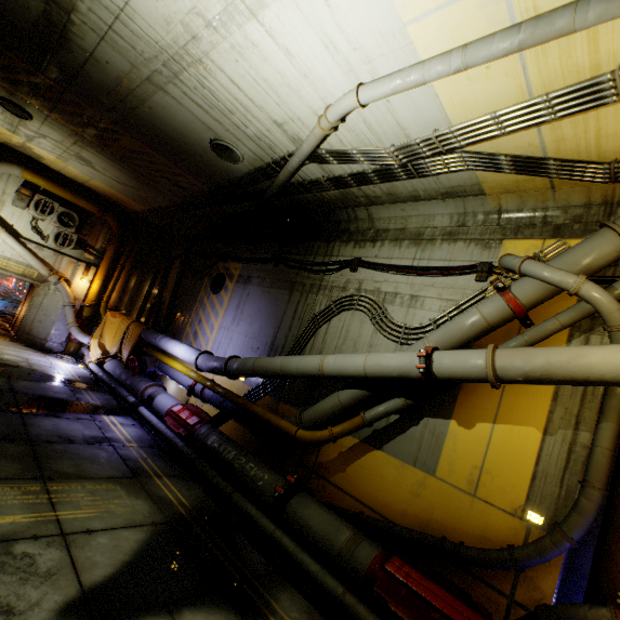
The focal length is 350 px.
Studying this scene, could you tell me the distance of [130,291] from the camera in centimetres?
1633

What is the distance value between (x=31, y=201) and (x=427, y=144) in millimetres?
15378

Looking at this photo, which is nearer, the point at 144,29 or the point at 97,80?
the point at 144,29

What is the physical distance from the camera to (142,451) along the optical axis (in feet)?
25.1

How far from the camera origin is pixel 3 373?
9.62 m

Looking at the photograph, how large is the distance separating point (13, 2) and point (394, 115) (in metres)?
6.65

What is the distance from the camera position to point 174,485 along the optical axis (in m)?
6.61

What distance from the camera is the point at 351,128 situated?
6134 mm

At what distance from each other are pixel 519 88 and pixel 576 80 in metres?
0.56

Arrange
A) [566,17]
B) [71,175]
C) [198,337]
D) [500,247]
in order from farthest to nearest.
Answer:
[71,175], [198,337], [500,247], [566,17]

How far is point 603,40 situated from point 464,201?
3.40 m

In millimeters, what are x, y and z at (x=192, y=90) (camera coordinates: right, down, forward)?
(-2201, -4071, 6568)

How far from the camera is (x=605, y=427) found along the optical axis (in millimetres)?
4596

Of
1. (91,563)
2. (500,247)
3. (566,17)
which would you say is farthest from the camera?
(500,247)

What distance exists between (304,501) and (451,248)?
569cm

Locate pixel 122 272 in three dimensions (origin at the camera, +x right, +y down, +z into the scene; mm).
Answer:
(-8529, -1687, 15684)

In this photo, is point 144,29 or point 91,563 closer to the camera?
point 91,563

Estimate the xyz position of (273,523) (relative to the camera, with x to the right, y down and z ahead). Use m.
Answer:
(-0.64, 3.68, 5.82)

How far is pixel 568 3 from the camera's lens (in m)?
3.44

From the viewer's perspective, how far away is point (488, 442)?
5.60m

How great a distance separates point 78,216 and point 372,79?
15.1 metres

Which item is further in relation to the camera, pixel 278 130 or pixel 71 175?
pixel 71 175

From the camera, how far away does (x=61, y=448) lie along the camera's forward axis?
21.3ft
